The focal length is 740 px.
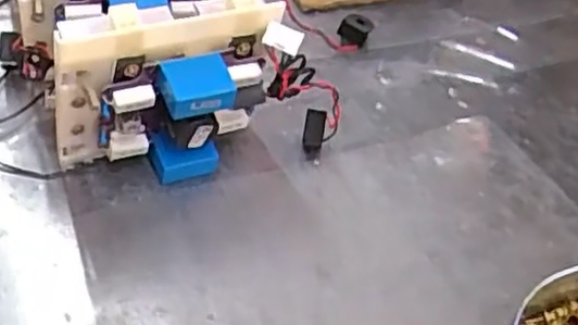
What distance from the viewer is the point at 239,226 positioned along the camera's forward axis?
0.438 metres

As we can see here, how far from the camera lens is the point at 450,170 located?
0.493 metres

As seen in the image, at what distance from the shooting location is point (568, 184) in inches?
19.23

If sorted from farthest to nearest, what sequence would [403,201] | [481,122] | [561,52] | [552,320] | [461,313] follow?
[561,52], [481,122], [403,201], [461,313], [552,320]

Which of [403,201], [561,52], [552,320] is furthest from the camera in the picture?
[561,52]

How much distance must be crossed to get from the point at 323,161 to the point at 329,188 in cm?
2.6

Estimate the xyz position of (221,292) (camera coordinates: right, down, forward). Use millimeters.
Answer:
(-37, 70, 400)

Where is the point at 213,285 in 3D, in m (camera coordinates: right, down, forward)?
(-0.041, 0.067, 0.404)

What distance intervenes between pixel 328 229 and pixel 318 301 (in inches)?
2.18

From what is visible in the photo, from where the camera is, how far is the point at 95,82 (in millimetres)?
402

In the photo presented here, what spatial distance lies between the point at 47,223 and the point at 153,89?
0.099m

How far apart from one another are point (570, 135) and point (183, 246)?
0.925 feet

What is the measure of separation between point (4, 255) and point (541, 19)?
49.0 centimetres

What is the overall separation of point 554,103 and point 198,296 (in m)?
0.306

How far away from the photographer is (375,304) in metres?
0.404

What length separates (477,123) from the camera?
20.79 inches

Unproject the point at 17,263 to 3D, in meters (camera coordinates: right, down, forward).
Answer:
(-0.148, 0.055, 0.398)

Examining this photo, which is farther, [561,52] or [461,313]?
[561,52]

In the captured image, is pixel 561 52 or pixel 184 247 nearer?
pixel 184 247

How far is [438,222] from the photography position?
45.9 centimetres

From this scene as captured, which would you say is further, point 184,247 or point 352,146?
point 352,146

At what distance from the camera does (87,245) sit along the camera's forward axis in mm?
414

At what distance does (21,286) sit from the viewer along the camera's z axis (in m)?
0.387
